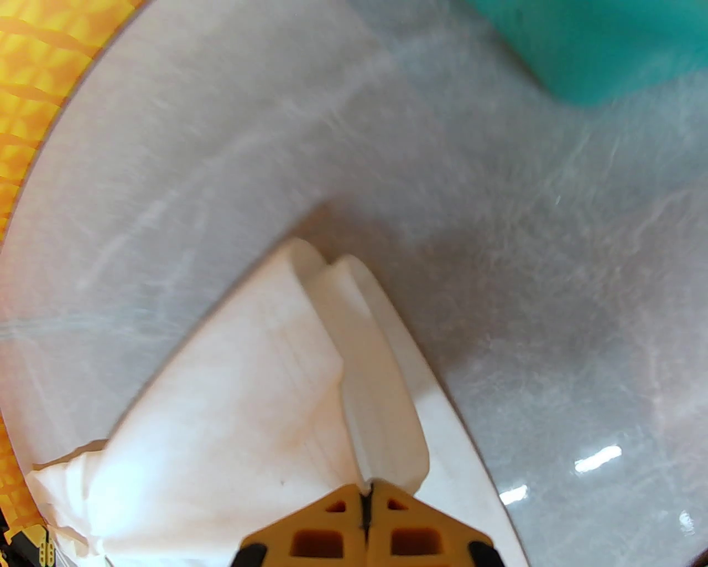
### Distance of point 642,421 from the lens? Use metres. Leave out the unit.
0.104

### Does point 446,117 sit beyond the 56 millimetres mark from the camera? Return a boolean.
True

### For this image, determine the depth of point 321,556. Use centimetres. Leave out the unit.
6.7

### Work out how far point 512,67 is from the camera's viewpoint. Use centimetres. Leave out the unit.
11.4

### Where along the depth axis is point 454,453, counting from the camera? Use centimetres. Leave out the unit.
12.9

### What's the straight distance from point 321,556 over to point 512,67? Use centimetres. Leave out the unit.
17.1

